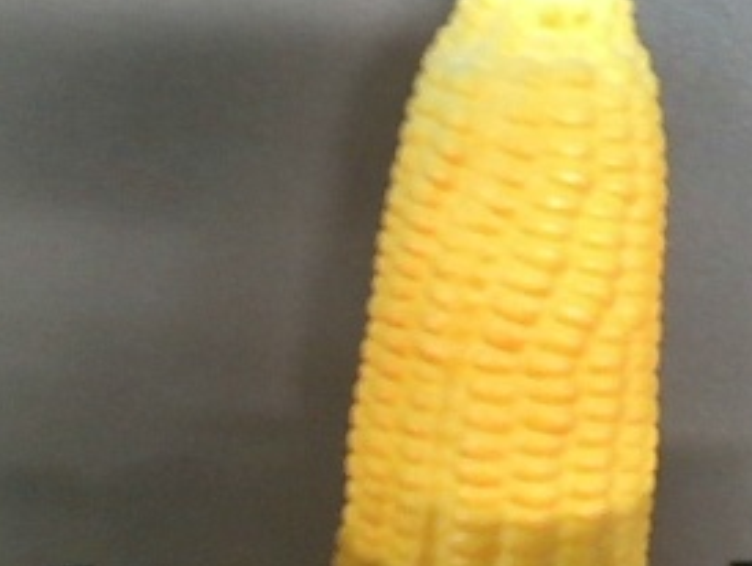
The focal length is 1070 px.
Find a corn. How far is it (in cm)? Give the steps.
Position in the image: (500, 449)
Edge pixels: (366, 336), (656, 362)
Size in the image = √((656 - 366)² + (362 - 336)²) = 291 px
Physical size ≈ 3.9 cm
Distance = focal length · physical size / size in the image = 1070 · 3.9 / 291 = 14.3 cm
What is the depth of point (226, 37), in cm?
16.9
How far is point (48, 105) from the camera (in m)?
0.170
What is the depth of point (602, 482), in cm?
14.1
